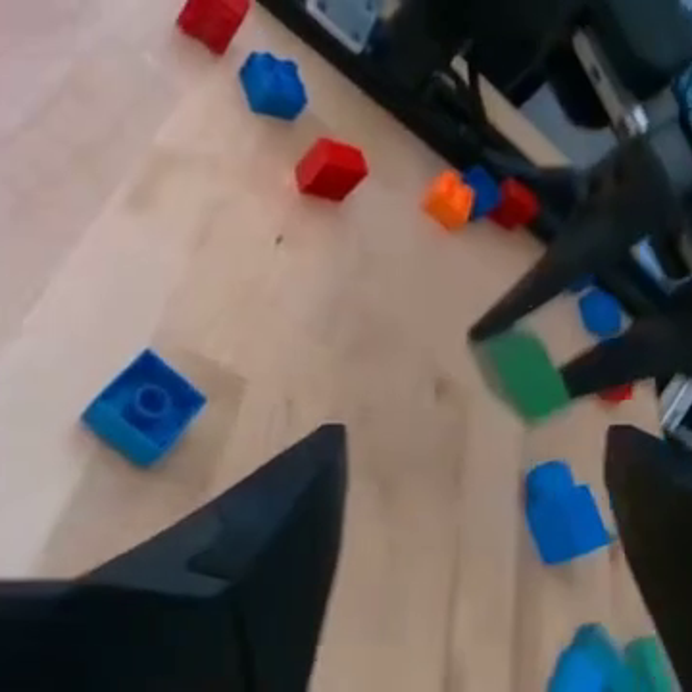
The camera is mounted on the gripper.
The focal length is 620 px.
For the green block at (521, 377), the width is 22 mm.
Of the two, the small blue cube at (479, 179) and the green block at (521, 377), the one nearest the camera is the green block.
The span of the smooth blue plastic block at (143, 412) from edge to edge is 33 mm.
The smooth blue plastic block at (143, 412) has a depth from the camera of 239 mm.
